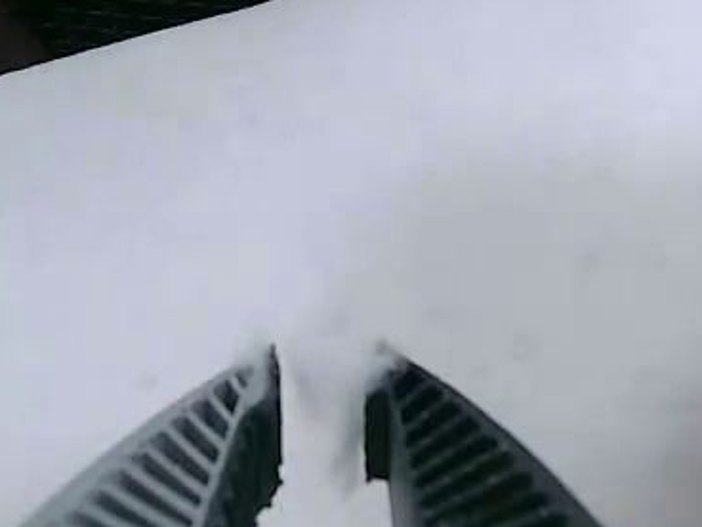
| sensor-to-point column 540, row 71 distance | 33.4 centimeters. |
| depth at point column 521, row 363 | 26.1 centimeters. |
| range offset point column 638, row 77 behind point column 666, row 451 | 8.5 centimeters. |
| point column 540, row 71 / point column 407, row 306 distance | 11.8 centimeters. |
